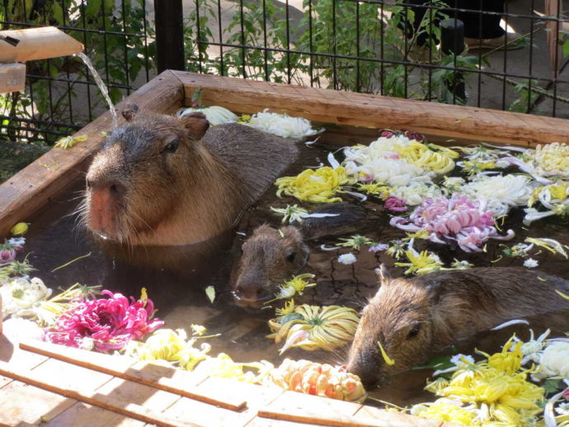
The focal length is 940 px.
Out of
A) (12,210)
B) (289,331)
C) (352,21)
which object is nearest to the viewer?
(289,331)

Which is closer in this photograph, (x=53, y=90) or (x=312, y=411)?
(x=312, y=411)

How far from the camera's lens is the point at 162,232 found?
5.61m

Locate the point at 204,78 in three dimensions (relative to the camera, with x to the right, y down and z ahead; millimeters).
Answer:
(-640, -1074, 7484)

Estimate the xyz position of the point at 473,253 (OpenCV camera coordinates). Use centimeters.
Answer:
(104, 22, 516)

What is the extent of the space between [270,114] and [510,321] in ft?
10.2

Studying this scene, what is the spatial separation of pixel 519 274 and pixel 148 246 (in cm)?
217

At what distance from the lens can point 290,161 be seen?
658 centimetres

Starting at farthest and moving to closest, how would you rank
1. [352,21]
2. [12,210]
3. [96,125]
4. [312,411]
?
1. [352,21]
2. [96,125]
3. [12,210]
4. [312,411]

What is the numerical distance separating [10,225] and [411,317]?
254cm

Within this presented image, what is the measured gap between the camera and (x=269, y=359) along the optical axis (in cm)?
416

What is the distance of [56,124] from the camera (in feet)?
24.8

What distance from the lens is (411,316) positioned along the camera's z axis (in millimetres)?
4289

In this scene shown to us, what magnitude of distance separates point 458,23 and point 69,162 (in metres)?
3.59

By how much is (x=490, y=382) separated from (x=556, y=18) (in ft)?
11.6

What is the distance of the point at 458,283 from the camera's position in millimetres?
4586

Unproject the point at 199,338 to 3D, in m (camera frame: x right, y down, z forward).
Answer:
(-0.39, 0.58, 4.36)

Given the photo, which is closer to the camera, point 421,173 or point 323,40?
point 421,173

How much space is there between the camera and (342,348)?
4.28 m

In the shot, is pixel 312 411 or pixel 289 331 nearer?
pixel 312 411

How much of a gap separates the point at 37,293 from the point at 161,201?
974 mm

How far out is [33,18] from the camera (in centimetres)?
879

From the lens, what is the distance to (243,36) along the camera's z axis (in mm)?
7848
